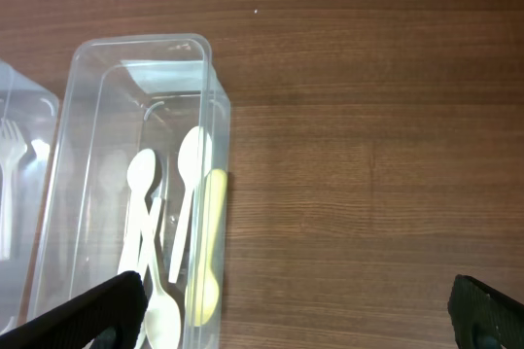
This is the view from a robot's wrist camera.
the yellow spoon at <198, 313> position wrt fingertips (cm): left: 9.3, then down: 17.3, then forward: 14.3
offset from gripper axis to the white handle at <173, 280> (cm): left: 13.1, then down: 17.0
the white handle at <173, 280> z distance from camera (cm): 33.2
